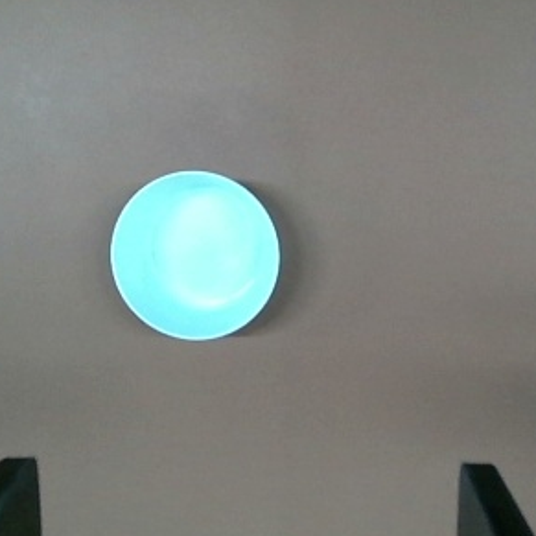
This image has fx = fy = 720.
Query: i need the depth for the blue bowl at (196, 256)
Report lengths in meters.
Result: Along the camera's viewing axis, the blue bowl at (196, 256) is 0.542m out.
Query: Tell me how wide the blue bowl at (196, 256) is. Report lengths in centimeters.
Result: The blue bowl at (196, 256) is approximately 12.3cm in width.
